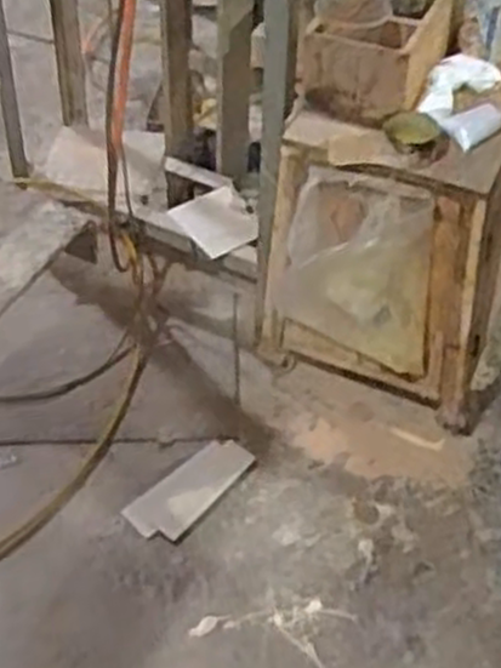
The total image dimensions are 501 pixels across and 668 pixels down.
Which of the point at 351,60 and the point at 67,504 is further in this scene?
the point at 67,504

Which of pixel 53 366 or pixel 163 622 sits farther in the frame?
pixel 53 366

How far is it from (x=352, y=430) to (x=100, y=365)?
1.640ft

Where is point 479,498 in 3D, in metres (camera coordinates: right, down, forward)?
(0.399, 0.286, 1.701)

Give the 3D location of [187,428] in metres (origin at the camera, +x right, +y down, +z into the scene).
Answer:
(-0.116, 0.173, 1.798)

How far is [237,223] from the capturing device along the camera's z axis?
1946 mm

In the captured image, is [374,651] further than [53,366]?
No

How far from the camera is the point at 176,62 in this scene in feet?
6.787

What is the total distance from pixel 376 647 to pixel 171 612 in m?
0.321

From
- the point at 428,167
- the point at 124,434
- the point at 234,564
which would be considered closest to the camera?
the point at 428,167

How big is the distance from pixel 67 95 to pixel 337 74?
809mm

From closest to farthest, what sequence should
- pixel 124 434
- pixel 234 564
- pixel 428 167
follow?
pixel 428 167
pixel 234 564
pixel 124 434

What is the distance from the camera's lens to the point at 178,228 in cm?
199.9

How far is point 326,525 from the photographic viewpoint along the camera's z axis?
1.660m

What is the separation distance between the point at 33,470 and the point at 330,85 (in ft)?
2.773

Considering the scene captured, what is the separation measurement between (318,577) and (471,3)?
0.958 meters

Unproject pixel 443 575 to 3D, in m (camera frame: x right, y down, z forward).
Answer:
(0.317, 0.394, 1.614)

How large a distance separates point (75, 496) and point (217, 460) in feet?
0.840

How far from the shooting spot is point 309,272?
1559 mm

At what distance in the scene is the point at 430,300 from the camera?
5.084 ft

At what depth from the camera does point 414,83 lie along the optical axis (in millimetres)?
1507

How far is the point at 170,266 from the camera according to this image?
206.0 centimetres

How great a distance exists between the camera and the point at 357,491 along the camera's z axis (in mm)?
1703
